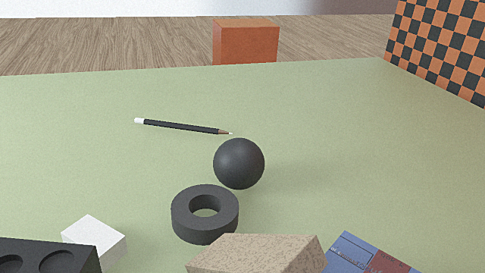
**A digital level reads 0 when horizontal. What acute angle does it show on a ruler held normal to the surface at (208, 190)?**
89 deg

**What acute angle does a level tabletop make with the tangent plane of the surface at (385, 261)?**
0 deg

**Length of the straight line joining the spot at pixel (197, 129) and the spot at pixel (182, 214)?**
18.6 cm

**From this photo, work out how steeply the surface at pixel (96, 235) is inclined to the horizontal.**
0 deg

